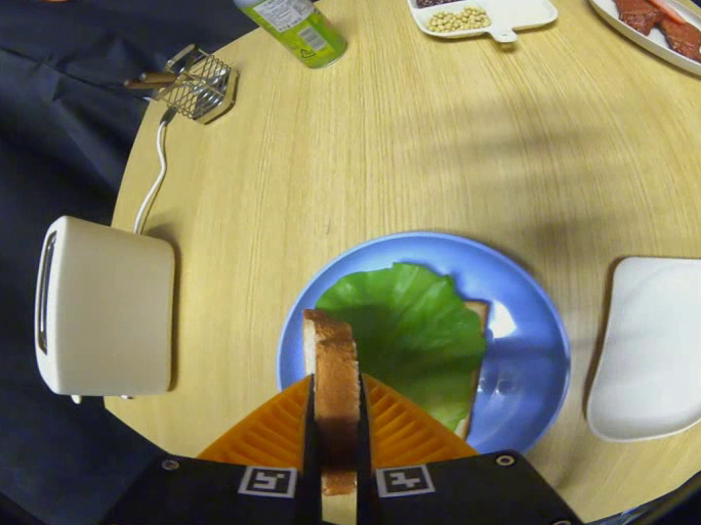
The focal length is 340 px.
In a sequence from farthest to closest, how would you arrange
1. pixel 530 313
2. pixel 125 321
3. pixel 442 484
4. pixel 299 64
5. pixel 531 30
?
pixel 299 64 → pixel 125 321 → pixel 531 30 → pixel 530 313 → pixel 442 484

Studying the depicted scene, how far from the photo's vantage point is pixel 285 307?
12.03 inches

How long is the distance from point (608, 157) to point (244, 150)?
0.390 metres

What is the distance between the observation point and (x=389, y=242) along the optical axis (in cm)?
23.1

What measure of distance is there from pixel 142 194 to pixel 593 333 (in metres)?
0.663

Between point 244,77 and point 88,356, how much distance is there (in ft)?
1.615

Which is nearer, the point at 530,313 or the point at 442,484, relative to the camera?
the point at 442,484

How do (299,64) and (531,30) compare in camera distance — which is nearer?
(531,30)

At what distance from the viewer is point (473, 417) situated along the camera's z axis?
20.3 centimetres

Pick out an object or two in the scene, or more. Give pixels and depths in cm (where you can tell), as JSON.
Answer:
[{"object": "metal bottle", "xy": [289, 14], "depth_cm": 24.5}, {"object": "green leaf", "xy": [416, 327], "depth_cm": 21.6}, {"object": "blue plate", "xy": [529, 344], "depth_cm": 18.8}, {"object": "white toaster", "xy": [110, 318], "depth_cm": 29.4}, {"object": "small wire rack", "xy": [196, 83]}, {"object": "round wooden table", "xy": [390, 160], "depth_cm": 28.1}]

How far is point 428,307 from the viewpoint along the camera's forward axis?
0.215m

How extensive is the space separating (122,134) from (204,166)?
0.757 meters

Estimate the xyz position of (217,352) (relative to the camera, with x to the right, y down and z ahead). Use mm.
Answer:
(-145, 116, 340)

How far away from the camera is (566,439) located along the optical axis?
0.551 ft

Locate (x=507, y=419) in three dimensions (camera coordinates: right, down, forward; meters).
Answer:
(0.108, 0.124, 0.188)

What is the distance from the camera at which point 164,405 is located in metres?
0.379

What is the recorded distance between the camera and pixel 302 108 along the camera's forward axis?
34.7 cm

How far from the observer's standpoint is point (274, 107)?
372mm
